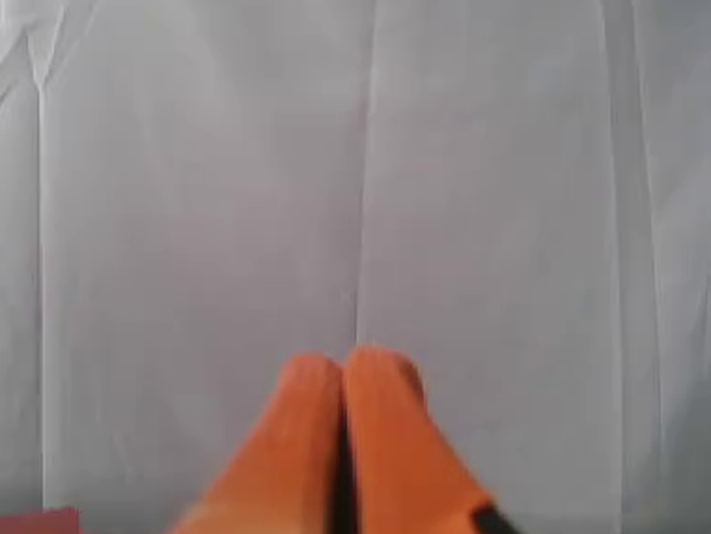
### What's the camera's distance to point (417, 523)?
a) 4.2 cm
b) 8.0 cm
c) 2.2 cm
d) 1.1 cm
b

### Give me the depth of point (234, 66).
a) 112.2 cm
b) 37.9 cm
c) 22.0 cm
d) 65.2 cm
d

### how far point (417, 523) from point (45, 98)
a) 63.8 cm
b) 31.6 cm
a

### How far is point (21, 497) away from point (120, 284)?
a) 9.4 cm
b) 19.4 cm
b

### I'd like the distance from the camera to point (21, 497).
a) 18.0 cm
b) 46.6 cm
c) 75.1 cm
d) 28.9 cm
c

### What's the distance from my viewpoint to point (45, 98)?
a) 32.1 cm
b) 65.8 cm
b

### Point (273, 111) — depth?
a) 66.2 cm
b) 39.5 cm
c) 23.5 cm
a

